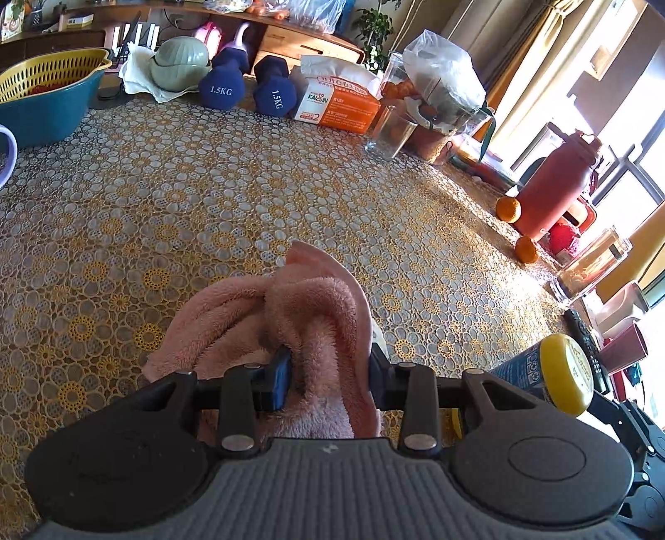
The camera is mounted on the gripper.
1. Give the pixel coordinates of a tissue pack.
(x=337, y=104)
2. Point to a bottle, then give the depth in inches.
(x=553, y=374), 6 in
3. Point to the patterned table.
(x=166, y=187)
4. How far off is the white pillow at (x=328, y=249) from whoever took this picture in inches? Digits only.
not in this picture
